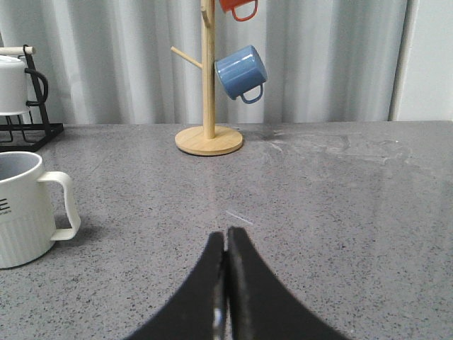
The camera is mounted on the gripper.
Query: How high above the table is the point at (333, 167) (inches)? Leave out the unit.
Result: 0
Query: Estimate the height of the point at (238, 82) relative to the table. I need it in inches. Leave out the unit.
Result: 5
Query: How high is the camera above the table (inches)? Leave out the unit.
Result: 9
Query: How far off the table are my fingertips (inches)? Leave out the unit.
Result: 6
